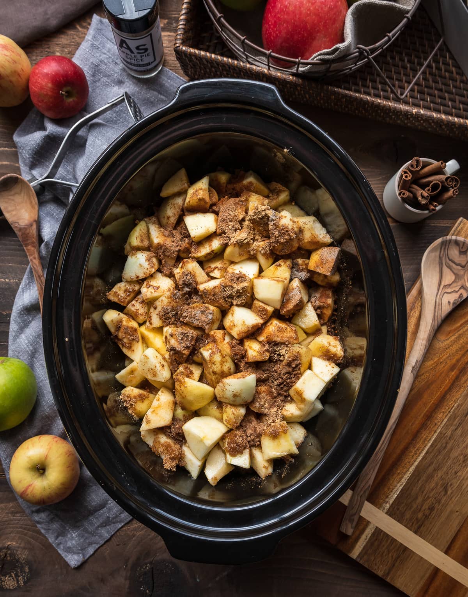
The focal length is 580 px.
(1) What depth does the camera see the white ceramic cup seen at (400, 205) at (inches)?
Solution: About 19.0 in from the camera.
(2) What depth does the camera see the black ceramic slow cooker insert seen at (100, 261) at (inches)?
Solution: About 17.1 in from the camera.
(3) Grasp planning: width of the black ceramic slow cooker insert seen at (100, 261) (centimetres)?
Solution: Around 25.3 cm across.
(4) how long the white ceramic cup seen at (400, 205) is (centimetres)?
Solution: Somewhere around 7.1 cm.
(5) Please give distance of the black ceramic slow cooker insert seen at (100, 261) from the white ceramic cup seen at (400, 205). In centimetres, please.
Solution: Estimated: 24.6 cm.
